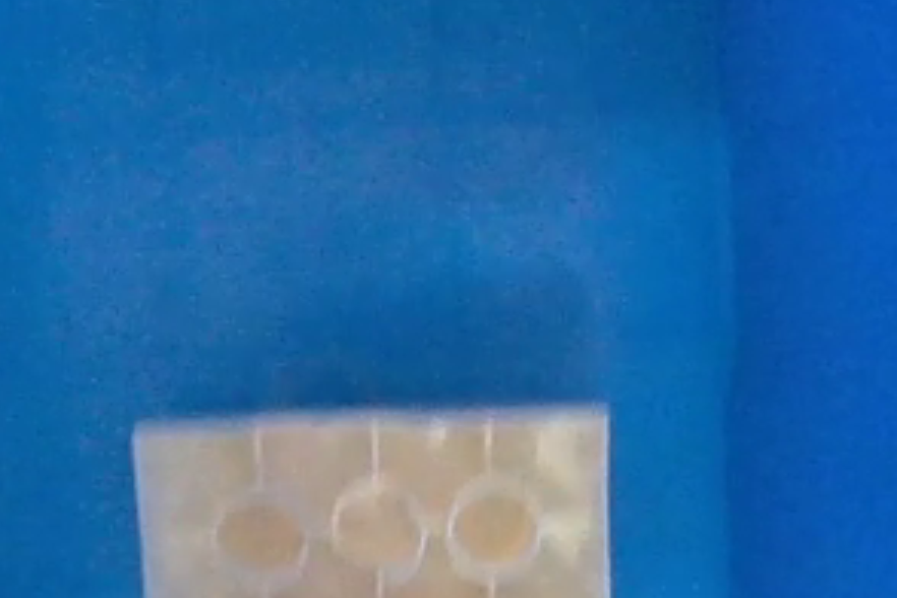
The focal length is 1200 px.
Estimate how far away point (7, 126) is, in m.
0.174
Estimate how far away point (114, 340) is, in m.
0.180
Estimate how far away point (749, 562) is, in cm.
18.8
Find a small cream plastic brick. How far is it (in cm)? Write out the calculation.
Position in the image: (331, 532)
Edges: (144, 540), (604, 527)
Size in pixels = sqrt((604 - 144)**2 + (540 - 527)**2) = 460 px
Actual size ~ 6.3 cm
Depth = focal length * actual size / size in pixels = 1200 * 6.3 / 460 = 16.4 cm
